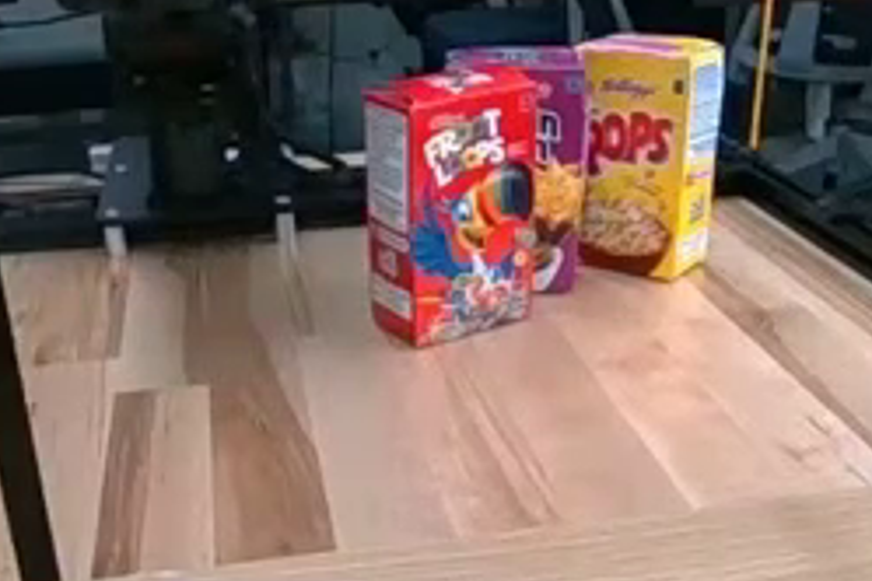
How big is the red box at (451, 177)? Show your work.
True size ≈ 12.9 cm
Edge pixels: (451, 71), (451, 337)
Size in the image = 337 − 71 = 266 px
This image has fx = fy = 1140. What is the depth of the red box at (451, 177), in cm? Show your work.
Depth = focal length × true size / size in the image = 1140 × 12.9 / 266 = 55.3 cm
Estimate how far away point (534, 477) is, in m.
0.457
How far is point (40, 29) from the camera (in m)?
1.071
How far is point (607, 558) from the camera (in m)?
0.329
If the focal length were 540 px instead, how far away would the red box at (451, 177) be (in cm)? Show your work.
Depth = focal length × true size / size in the image = 540 × 12.9 / 266 = 26.2 cm
